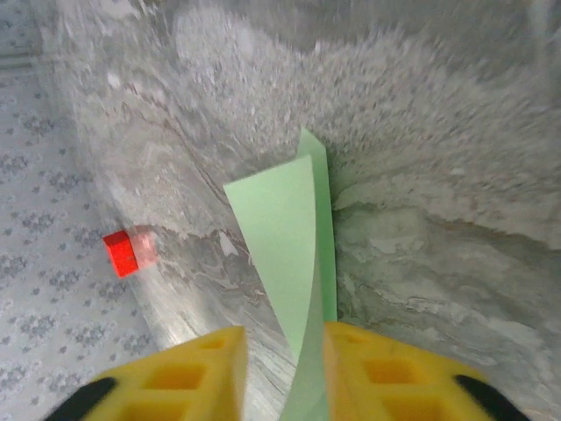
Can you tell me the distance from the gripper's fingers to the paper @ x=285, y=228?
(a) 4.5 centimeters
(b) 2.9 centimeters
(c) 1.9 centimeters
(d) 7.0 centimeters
d

